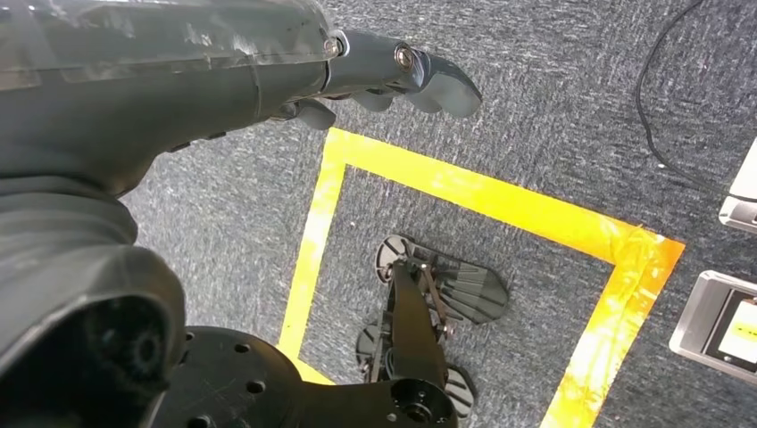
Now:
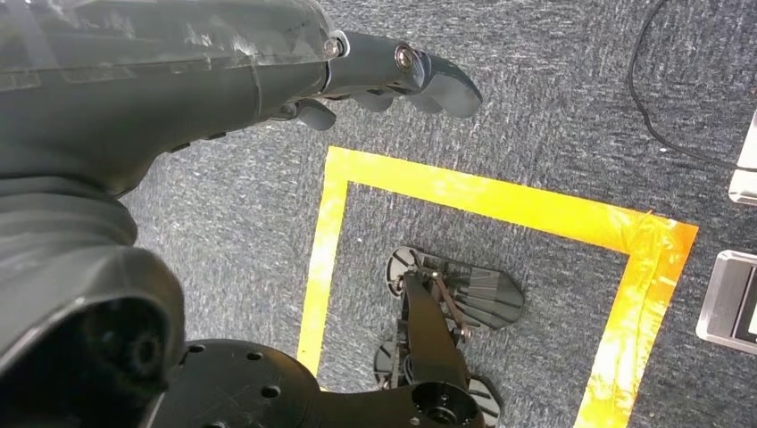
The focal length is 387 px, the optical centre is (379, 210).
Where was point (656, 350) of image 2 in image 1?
[629, 359]
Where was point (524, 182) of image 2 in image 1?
[521, 183]
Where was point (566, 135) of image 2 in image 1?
[568, 140]
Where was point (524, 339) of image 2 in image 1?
[504, 335]
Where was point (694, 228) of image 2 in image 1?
[681, 246]
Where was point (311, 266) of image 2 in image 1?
[303, 244]
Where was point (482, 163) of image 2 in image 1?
[481, 160]
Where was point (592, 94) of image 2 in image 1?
[598, 102]
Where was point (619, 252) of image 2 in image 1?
[605, 262]
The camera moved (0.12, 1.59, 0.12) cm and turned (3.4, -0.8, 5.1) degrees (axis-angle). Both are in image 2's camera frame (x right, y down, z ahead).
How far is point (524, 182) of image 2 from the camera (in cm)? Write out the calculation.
In image 1: (521, 183)
Lens distortion: small
With the camera's turn undone = (521, 183) rotated by (-3.4, 0.8, -5.1) degrees = (525, 193)
Parallax in y = 193 - 182 = 11 px
Pixels from centre = 193 - 210 = -17 px
Depth = (focal length * move down - pixels from centre * move ahead) / parallax = (387 * 1.59 - (-17) * 0.12) / 11 = (615.33 - (-2.04)) / 11 = 617.37 / 11 = 56.1 cm
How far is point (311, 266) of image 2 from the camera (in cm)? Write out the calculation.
In image 1: (303, 244)
Lens distortion: small
With the camera's turn undone = (303, 244) rotated by (-3.4, 0.8, -5.1) degrees = (312, 274)
Parallax in y = 274 - 266 = 8 px, too small to triangulate
Depth ~ 77.7 cm
